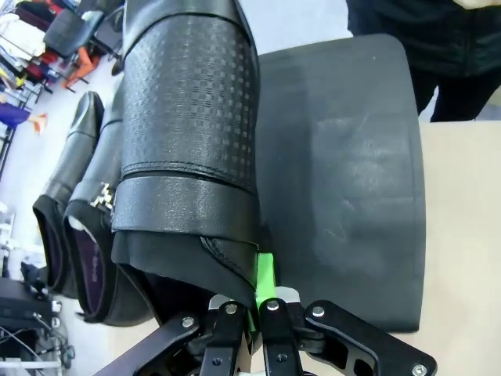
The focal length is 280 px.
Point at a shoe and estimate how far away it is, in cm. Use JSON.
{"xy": [192, 133], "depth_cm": 10.8}
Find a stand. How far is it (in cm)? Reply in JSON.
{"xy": [344, 172], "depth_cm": 22.0}
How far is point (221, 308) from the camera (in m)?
0.105
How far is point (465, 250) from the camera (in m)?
0.232
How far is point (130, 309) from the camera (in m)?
0.238
